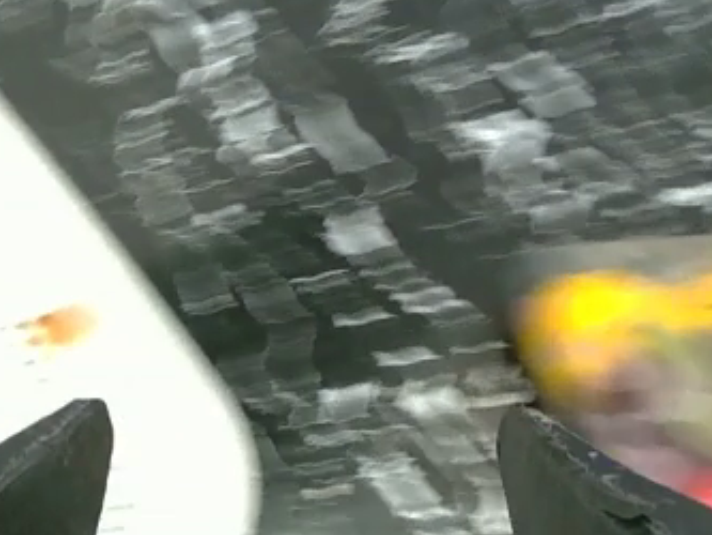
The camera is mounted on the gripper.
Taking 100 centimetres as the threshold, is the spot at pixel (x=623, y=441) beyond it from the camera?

no

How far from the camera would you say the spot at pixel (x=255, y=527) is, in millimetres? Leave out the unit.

428

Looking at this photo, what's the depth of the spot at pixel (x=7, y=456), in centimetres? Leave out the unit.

10.8

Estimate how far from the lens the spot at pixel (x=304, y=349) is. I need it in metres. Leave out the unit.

0.470

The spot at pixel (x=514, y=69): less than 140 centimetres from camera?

yes

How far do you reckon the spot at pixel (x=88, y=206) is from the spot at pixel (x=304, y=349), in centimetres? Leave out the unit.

14.9

